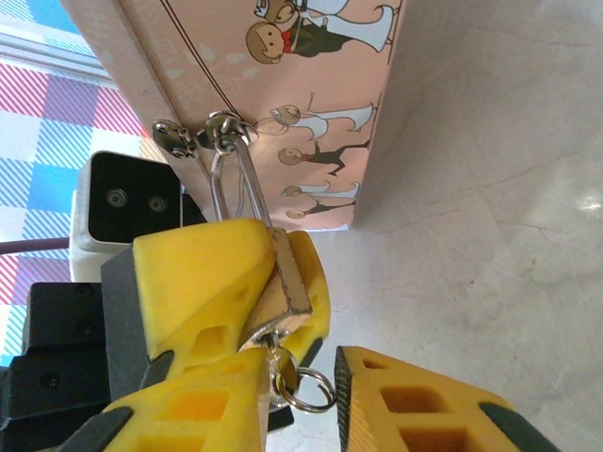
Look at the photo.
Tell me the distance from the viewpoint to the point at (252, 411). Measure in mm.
About 65 millimetres from the camera.
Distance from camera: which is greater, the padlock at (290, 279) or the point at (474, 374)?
The point at (474, 374) is farther.
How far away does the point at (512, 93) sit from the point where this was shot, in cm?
Its depth is about 14.3 centimetres.
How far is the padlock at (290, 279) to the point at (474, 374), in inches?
About 3.9 inches apart.
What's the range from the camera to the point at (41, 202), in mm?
Roughly 682 millimetres.
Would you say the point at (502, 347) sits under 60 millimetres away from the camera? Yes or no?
No
